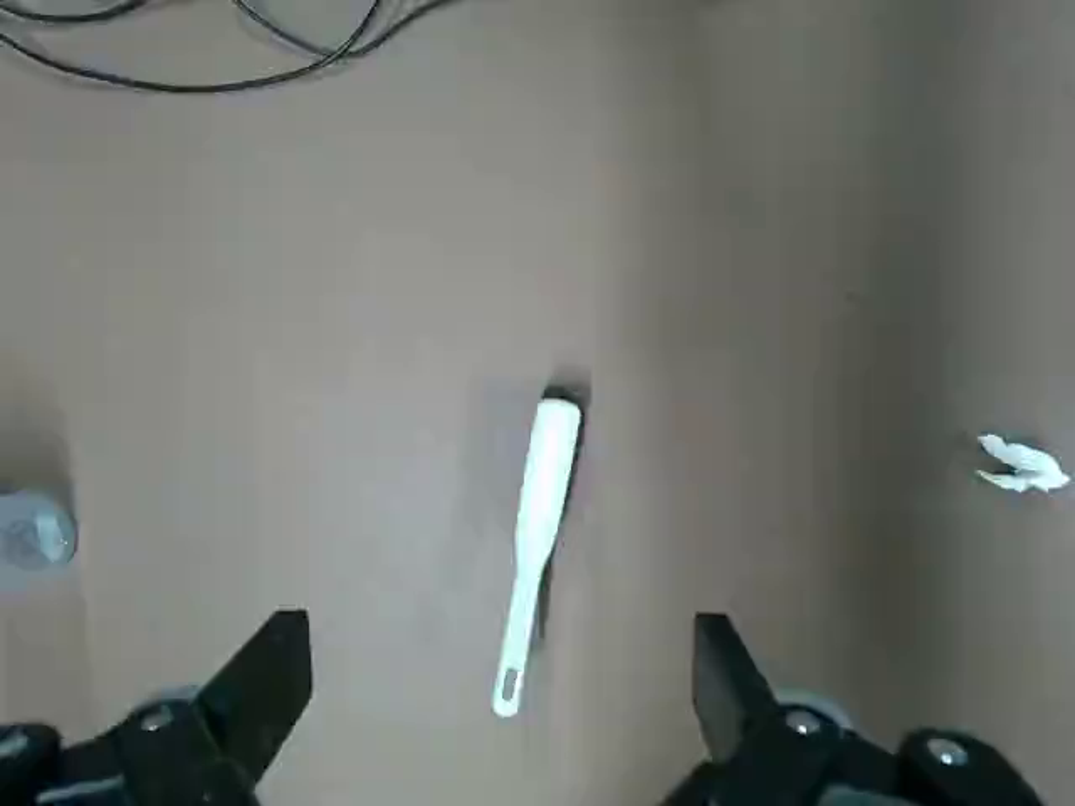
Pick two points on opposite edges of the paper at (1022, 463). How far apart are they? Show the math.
True size ≈ 4.1 cm
Edge pixels: (1014, 490), (1028, 447)
Size in the image = √((1028 − 1014)² + (490 − 447)²) = 45 px
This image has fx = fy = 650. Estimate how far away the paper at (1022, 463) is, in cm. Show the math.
Distance from the camera = focal length × true size / size in the image = 650 × 4.1 / 45 = 59.2 cm
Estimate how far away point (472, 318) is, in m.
0.602
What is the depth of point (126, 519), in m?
0.634
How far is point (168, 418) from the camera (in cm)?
62.3
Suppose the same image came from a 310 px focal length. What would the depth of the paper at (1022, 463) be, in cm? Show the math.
Distance from the camera = focal length × true size / size in the image = 310 × 4.1 / 45 = 28.2 cm
